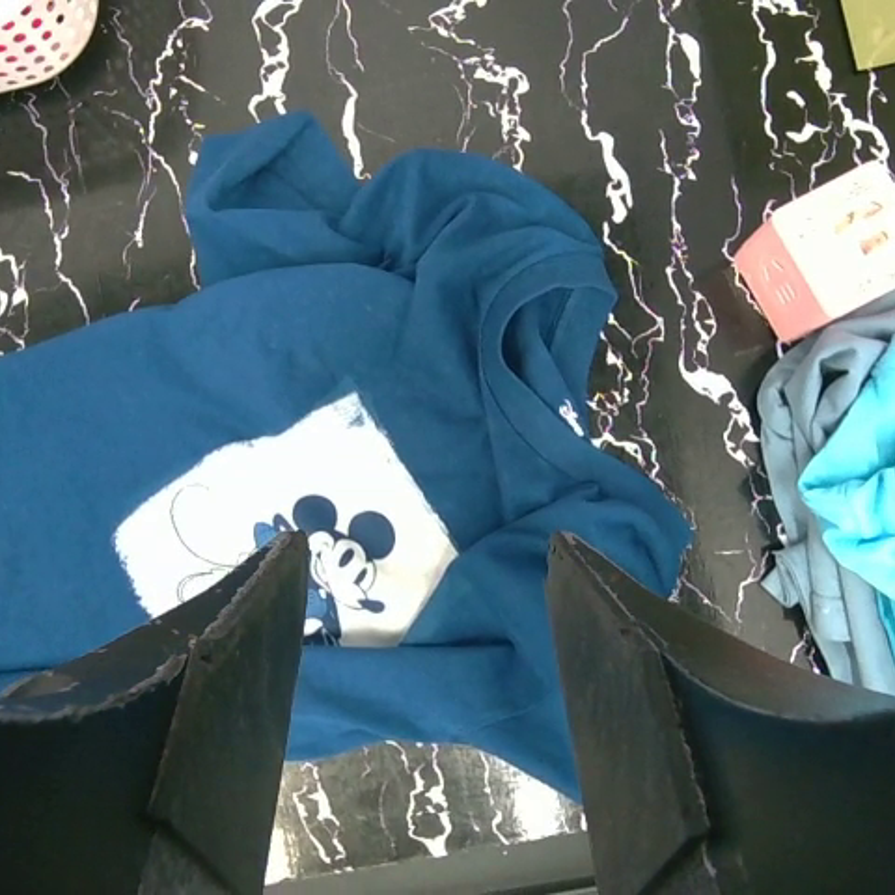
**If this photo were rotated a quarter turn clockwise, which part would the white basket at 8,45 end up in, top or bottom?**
Top

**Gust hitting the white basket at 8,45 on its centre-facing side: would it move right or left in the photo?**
Left

